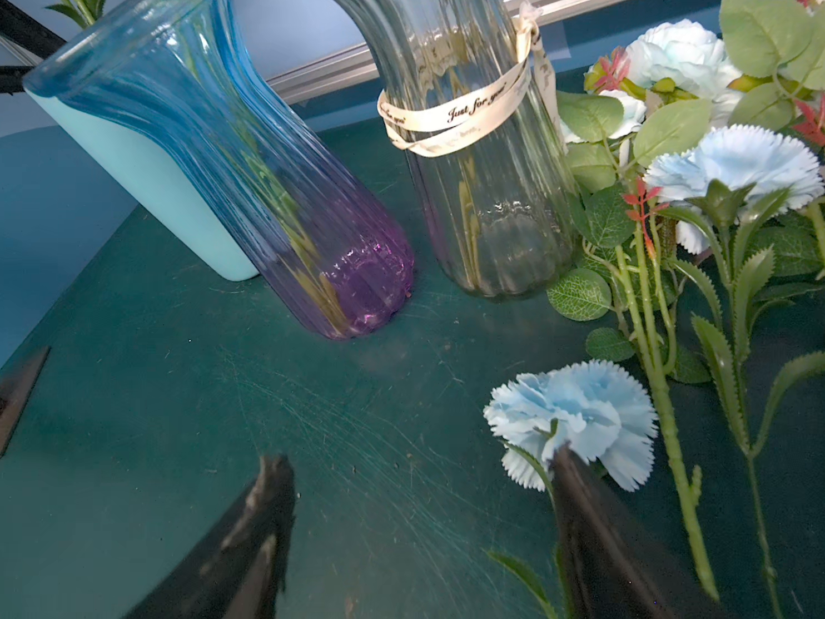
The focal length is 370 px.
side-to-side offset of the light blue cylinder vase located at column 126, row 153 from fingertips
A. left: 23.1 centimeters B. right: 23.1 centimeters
A.
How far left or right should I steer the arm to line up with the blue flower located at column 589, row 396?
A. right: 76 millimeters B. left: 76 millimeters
A.
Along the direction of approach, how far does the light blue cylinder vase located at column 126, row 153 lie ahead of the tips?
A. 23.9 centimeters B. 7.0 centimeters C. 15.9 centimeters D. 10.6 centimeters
A.
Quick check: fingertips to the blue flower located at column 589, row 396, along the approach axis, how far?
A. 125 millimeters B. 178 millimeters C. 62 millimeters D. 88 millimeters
C.
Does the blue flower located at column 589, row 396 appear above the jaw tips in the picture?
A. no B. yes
B.
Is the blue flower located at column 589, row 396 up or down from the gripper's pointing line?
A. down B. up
A.
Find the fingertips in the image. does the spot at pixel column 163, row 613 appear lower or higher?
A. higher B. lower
B.
